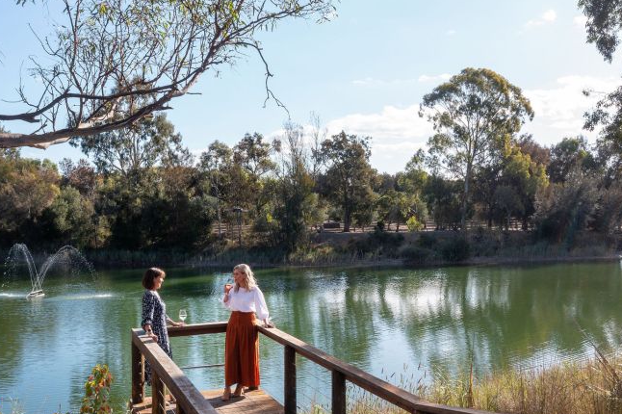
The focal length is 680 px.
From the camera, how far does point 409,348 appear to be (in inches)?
578

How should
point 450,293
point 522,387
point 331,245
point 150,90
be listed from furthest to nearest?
point 331,245 > point 450,293 > point 522,387 > point 150,90

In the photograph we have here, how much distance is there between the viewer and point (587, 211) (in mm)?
36422

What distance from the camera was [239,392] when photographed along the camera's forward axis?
572 centimetres

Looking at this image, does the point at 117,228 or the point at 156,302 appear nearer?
the point at 156,302

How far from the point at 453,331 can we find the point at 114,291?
1376cm

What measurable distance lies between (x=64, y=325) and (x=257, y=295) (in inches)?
550

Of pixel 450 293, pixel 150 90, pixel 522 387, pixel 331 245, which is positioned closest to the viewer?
pixel 150 90

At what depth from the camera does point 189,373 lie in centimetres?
1233

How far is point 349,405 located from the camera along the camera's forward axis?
7987 mm

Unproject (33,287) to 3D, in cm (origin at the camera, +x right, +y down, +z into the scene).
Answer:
(-1096, 318, 2693)

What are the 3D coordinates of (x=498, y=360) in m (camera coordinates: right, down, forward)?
(3.65, 2.99, 13.04)

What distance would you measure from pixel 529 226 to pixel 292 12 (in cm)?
3700

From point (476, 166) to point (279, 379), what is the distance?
1170 inches

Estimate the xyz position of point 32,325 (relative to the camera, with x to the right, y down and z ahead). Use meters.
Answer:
(-7.41, 3.17, 18.13)

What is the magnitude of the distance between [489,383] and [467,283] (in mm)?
18582

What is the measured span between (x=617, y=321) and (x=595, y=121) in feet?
29.2

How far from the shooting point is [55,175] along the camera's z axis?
4418cm

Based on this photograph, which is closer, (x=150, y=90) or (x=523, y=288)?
(x=150, y=90)

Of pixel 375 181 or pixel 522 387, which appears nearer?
pixel 522 387

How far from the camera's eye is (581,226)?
36625mm

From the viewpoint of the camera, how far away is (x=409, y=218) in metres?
40.7

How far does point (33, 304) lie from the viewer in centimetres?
2182
